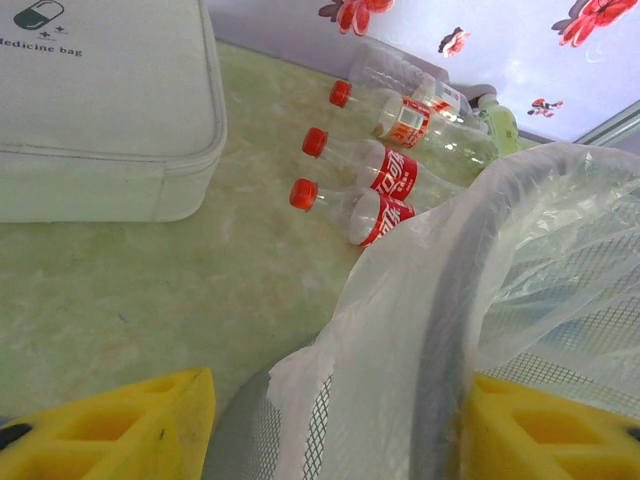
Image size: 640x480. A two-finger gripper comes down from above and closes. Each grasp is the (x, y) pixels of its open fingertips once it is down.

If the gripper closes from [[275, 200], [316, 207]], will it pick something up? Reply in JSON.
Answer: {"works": true}

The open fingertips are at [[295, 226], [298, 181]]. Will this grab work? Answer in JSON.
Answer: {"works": true}

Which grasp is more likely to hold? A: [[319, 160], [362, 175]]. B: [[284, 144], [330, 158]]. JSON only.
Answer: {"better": "B", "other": "finger_hits_object"}

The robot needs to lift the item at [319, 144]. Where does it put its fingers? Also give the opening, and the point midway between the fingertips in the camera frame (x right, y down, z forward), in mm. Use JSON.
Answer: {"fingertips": [[290, 145], [324, 158]], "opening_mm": 44, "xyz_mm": [-14, -101, 453]}

